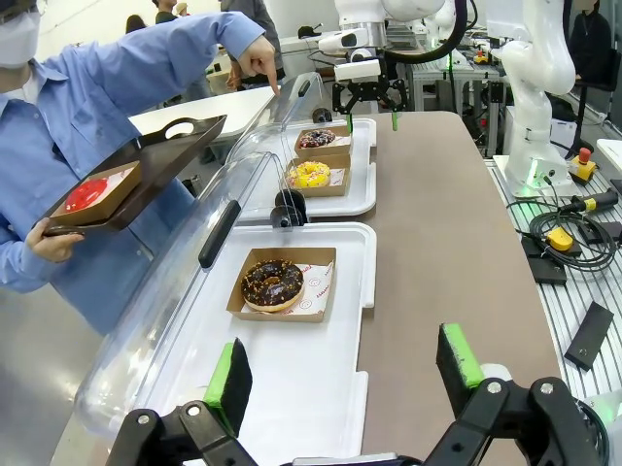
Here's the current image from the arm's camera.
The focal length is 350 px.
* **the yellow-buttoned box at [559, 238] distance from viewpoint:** 0.652 m.
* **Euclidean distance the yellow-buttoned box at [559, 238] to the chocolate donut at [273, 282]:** 0.628 m.
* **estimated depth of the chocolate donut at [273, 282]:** 0.517 m.
